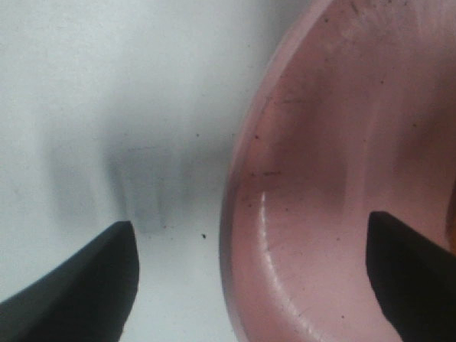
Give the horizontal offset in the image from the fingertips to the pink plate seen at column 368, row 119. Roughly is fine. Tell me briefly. For the pink plate seen at column 368, row 119: 41mm right.
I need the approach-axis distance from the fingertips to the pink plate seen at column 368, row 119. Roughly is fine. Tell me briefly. Still 20mm.
